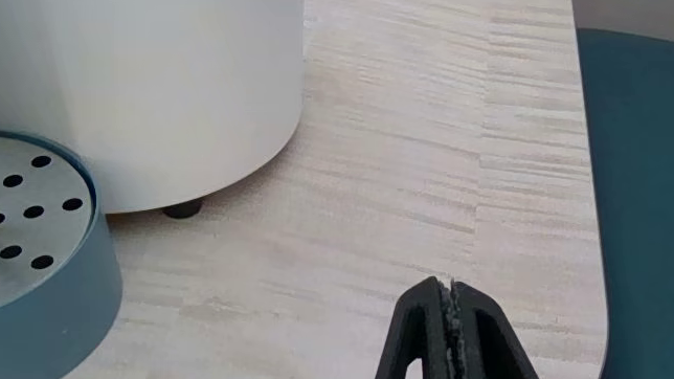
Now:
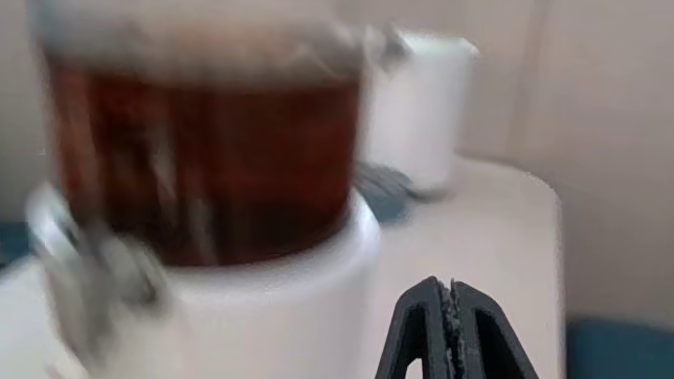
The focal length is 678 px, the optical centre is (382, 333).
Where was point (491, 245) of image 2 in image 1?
out of view
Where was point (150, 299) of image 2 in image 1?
out of view
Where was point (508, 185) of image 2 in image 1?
out of view
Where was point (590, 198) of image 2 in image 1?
out of view
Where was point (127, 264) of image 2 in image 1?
out of view
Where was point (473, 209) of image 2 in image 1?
out of view
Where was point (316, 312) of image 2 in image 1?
out of view
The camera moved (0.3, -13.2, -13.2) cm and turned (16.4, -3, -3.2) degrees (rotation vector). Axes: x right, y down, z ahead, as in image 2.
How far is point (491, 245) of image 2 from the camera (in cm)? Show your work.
In image 1: out of view, so can't triangulate
Depth by eye ~ 97.7 cm
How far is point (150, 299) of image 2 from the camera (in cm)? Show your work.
In image 1: out of view, so can't triangulate
Depth by eye ~ 33.7 cm
